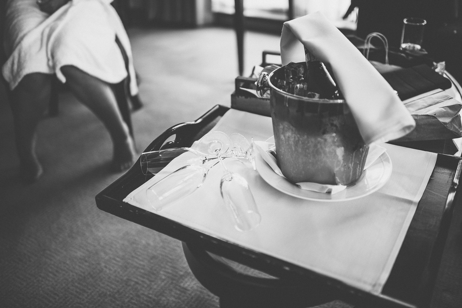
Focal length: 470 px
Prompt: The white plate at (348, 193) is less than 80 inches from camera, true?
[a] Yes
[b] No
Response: a

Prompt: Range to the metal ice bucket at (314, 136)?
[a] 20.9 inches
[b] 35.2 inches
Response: b

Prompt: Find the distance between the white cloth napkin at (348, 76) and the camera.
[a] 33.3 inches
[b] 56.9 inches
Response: a

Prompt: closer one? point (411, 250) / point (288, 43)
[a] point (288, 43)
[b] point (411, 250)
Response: b

